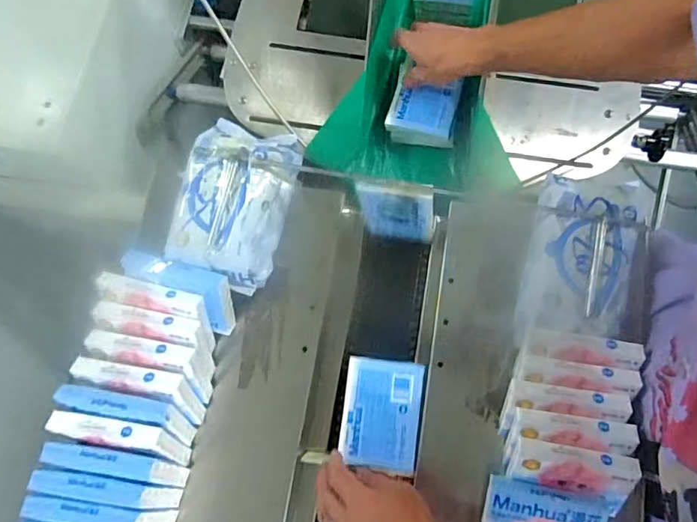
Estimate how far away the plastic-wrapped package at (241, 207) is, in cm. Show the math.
Endpoints: (285, 134), (240, 293)
Actual span ≈ 19.4 cm
Apparent span = √((285 − 240)² + (293 − 134)²) = 165 px
Focal length ≈ 490 px
Depth = focal length × actual span ÷ apparent span = 490 × 19.4 ÷ 165 = 57.6 cm
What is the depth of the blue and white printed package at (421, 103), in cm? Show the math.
Endpoints: (411, 61), (389, 135)
Actual span ≈ 10.6 cm
Apparent span = √((411 − 389)² + (135 − 61)²) = 77 px
Depth = focal length × actual span ÷ apparent span = 490 × 10.6 ÷ 77 = 67.5 cm
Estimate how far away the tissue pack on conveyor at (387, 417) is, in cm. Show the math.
Endpoints: (389, 360), (376, 470)
Actual span ≈ 12.7 cm
Apparent span = √((389 − 376)² + (470 − 360)²) = 111 px
Depth = focal length × actual span ÷ apparent span = 490 × 12.7 ÷ 111 = 56.1 cm
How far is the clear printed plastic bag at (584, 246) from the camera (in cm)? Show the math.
Endpoints: (606, 174), (606, 337)
Actual span ≈ 17.5 cm
Apparent span = 337 − 174 = 163 px
Depth = focal length × actual span ÷ apparent span = 490 × 17.5 ÷ 163 = 52.6 cm
